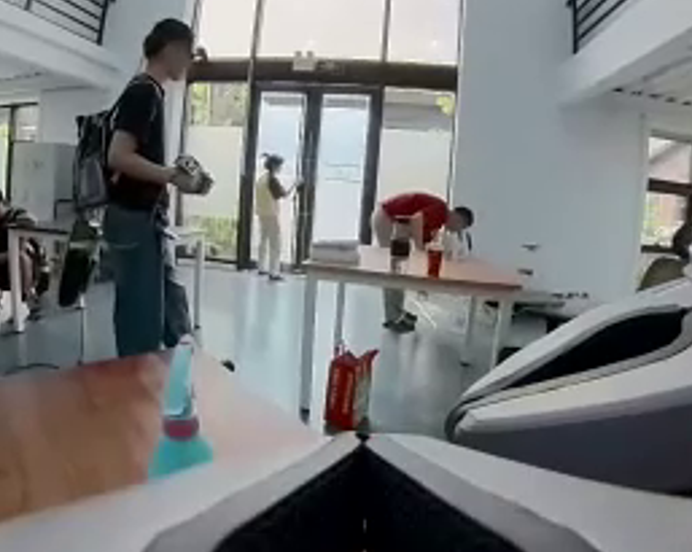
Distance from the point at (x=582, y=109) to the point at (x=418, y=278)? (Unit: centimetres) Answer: 361.6 centimetres.
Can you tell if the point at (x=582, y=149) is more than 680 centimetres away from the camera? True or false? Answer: False.
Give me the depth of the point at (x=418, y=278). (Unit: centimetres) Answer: 172.4 centimetres.
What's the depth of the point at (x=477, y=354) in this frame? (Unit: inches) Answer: 110.5 inches.
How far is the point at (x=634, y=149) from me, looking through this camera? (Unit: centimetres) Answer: 381.7 centimetres.
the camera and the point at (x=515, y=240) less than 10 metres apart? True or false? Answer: True.
